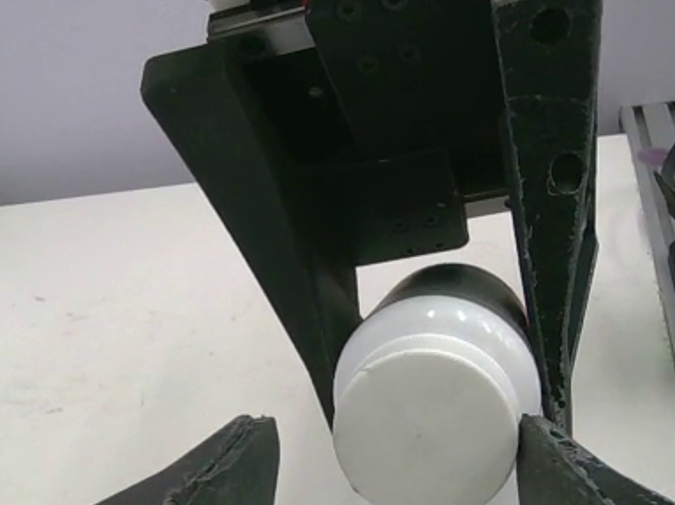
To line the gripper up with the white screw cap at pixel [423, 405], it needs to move 0.6 centimeters to the right.
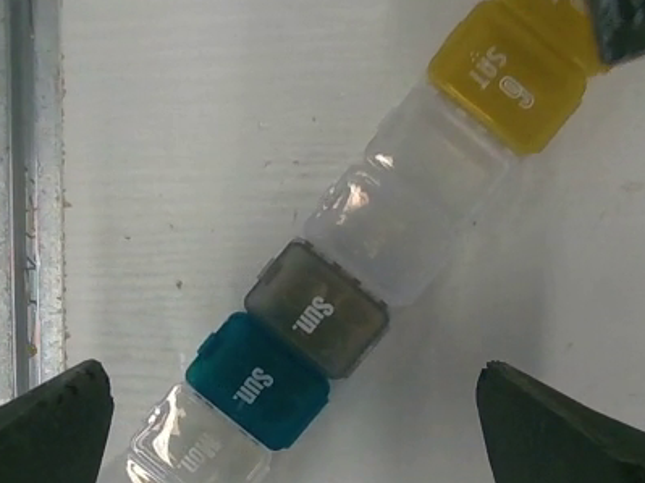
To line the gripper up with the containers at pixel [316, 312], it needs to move 0.6 centimeters to the right.
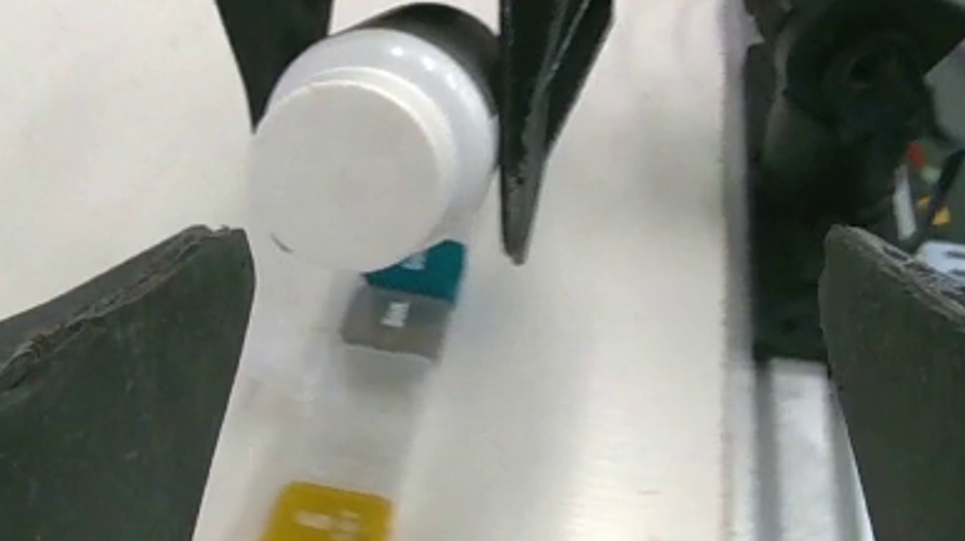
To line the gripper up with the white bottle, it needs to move 3.0 centimeters to the left.
